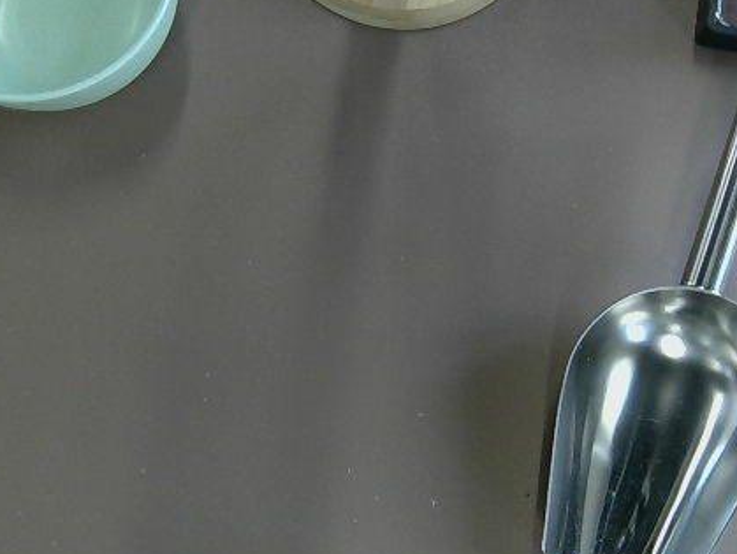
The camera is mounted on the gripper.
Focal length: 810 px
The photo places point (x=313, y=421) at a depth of 392 millimeters.
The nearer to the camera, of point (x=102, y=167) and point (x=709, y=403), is point (x=709, y=403).
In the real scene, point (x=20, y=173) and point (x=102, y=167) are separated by 41 millimeters, point to point.
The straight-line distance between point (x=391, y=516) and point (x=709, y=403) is 157 millimeters.
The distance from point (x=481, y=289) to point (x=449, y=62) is 119 millimeters.
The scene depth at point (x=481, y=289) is 401 millimeters.
